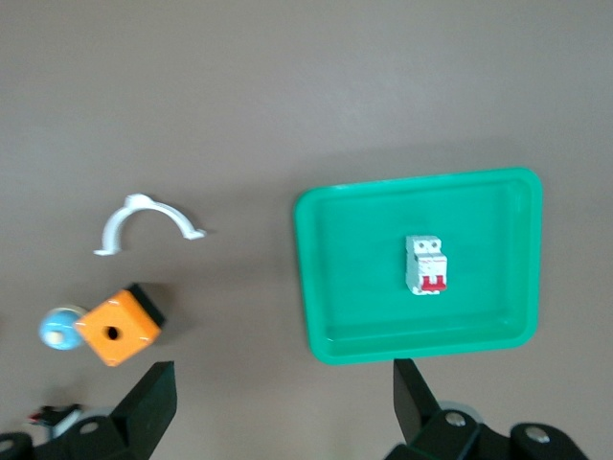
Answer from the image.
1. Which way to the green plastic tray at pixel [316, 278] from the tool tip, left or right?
right
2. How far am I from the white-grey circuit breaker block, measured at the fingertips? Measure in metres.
0.349
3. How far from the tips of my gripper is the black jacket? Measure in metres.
Not in view
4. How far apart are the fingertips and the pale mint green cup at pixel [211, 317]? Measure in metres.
Pale mint green cup not found
